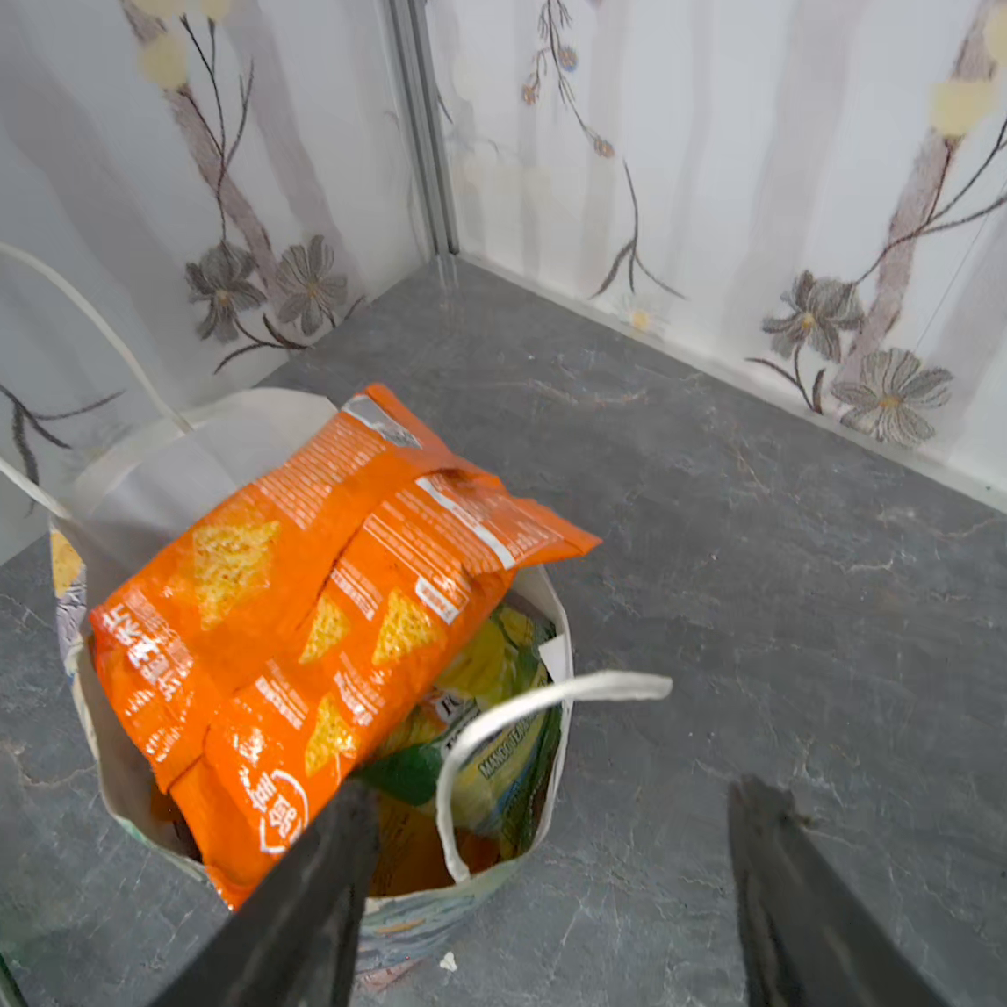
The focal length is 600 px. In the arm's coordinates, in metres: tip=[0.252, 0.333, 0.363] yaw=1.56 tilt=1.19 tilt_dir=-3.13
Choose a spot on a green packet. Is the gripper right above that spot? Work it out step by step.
Green packet: at (403, 776)
Going straight down, the gripper lands at: (574, 979)
Offset right in the image ≈ -0.059 m
Offset up in the image ≈ 0.045 m
Image right, in the arm's axes = (cos(yaw), sin(yaw)) = (cos(1.56), sin(1.56)) = (0.011, 1.000)
Image up, in the arm's axes = (-sin(yaw), cos(yaw)) = (-1.000, 0.011)
Move = offset right × image right + offset up × image up = -0.059 × (0.011, 1.000) + 0.045 × (-1.000, 0.011) = (-0.046, -0.059) m
New position = tip + move = (0.252, 0.333) + (-0.046, -0.059) = (0.206, 0.274) m
Distance to move = √((-0.046)² + (-0.059)²) = 0.075 m
Lined up (within 0.02 m)? 0.075 ≥ 0.02, so no
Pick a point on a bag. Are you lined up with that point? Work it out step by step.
Bag: at (198, 455)
Going straight down, the gripper lands at: (574, 979)
Offset right in the image ≈ -0.174 m
Offset up in the image ≈ 0.179 m
Image right, in the arm's axes = (cos(yaw), sin(yaw)) = (cos(1.56), sin(1.56)) = (0.011, 1.000)
Image up, in the arm's axes = (-sin(yaw), cos(yaw)) = (-1.000, 0.011)
Move = offset right × image right + offset up × image up = -0.174 × (0.011, 1.000) + 0.179 × (-1.000, 0.011) = (-0.181, -0.172) m
New position = tip + move = (0.252, 0.333) + (-0.181, -0.172) = (0.071, 0.161) m
Distance to move = √((-0.181)² + (-0.172)²) = 0.250 m
Lined up (within 0.02 m)? 0.250 ≥ 0.02, so no
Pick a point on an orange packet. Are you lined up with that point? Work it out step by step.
Orange packet: at (286, 630)
Going straight down, the gripper lands at: (574, 979)
Offset right in the image ≈ -0.085 m
Offset up in the image ≈ 0.068 m
Image right, in the arm's axes = (cos(yaw), sin(yaw)) = (cos(1.56), sin(1.56)) = (0.011, 1.000)
Image up, in the arm's axes = (-sin(yaw), cos(yaw)) = (-1.000, 0.011)
Move = offset right × image right + offset up × image up = -0.085 × (0.011, 1.000) + 0.068 × (-1.000, 0.011) = (-0.069, -0.084) m
New position = tip + move = (0.252, 0.333) + (-0.069, -0.084) = (0.183, 0.249) m
Distance to move = √((-0.069)² + (-0.084)²) = 0.109 m
Lined up (within 0.02 m)? 0.109 ≥ 0.02, so no
